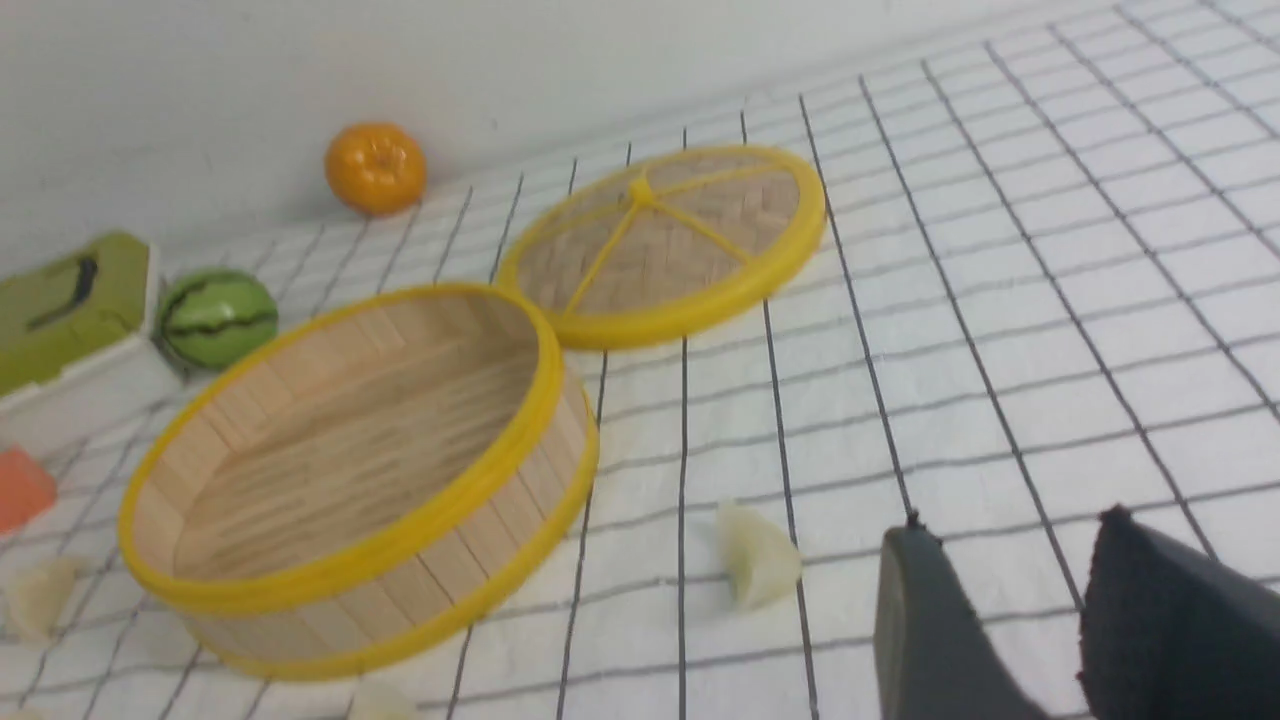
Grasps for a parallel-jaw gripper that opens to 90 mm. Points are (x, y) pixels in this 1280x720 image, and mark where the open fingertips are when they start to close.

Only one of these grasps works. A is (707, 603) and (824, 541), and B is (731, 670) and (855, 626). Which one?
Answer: A

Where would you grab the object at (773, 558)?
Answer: [[708, 574], [821, 538]]

